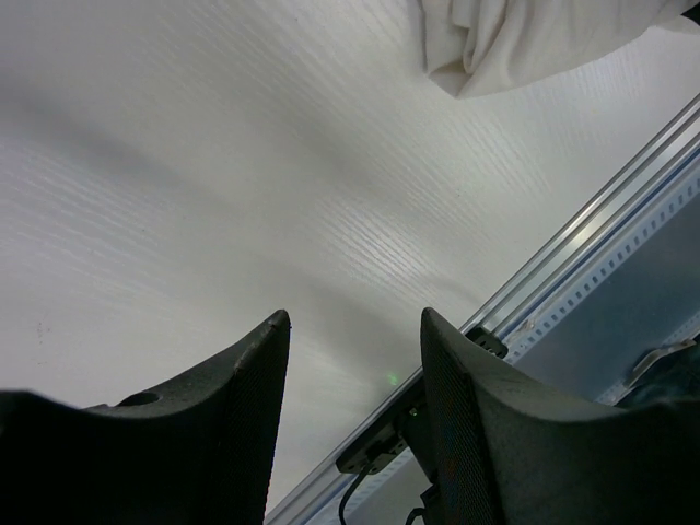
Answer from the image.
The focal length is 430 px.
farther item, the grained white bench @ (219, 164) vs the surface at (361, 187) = surface at (361, 187)
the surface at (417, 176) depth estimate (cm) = 25.6
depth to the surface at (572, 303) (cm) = 44.5
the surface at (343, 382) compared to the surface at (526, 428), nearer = surface at (526, 428)
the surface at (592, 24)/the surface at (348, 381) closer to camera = surface at (592, 24)
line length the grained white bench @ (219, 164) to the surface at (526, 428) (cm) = 18.1
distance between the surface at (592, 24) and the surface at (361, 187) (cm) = 13.2
